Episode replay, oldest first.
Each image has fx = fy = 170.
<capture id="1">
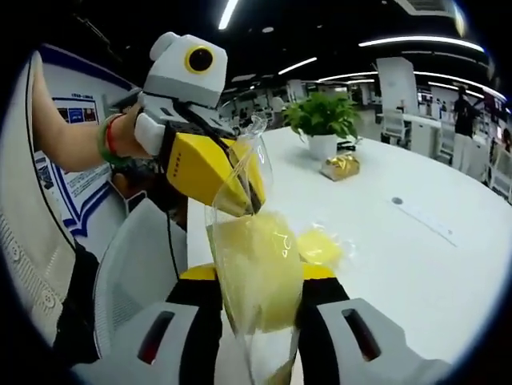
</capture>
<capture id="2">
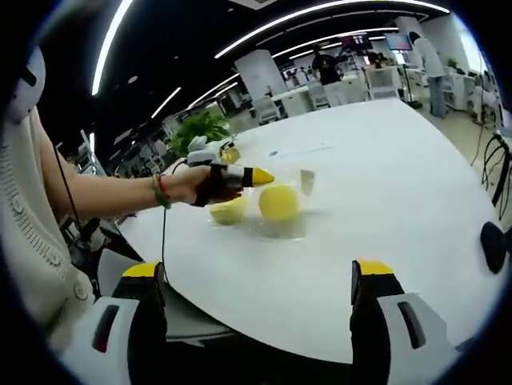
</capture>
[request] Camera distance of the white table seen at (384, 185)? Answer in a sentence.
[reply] The estimated depth of the white table seen at (384, 185) from the camera is 293 mm.
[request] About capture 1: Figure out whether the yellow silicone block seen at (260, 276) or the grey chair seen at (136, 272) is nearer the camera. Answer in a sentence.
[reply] Between the yellow silicone block seen at (260, 276) and the grey chair seen at (136, 272), the nearer to the camera turns out to be the yellow silicone block.
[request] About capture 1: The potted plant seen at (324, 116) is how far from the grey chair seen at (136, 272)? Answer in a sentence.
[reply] The vector from the grey chair seen at (136, 272) to the potted plant seen at (324, 116) has a length of 819 mm.
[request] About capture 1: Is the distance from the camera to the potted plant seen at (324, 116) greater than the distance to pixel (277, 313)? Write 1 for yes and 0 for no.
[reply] 1
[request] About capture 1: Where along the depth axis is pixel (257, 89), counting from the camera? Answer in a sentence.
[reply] The image puts pixel (257, 89) at a depth of 4916 mm.
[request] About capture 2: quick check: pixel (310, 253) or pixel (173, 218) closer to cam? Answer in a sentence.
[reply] From the camera's viewpoint, the closer of pixel (310, 253) and pixel (173, 218) is pixel (310, 253).
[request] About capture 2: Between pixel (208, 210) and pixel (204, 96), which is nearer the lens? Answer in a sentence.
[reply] Of pixel (204, 96) and pixel (208, 210), nearest the camera position is pixel (208, 210).
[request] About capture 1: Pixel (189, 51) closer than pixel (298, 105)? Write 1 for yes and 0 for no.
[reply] 1
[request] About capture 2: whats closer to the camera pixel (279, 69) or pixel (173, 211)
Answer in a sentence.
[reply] For pixel (279, 69) versus pixel (173, 211), closer to the camera is pixel (173, 211).
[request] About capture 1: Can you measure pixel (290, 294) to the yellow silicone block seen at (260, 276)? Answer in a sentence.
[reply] A string stretched from pixel (290, 294) to the yellow silicone block seen at (260, 276) would measure 18 mm.
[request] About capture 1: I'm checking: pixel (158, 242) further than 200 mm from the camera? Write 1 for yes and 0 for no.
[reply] 1
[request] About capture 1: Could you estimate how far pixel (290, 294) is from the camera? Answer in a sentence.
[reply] As far as I can tell, pixel (290, 294) is 68 mm from the camera.
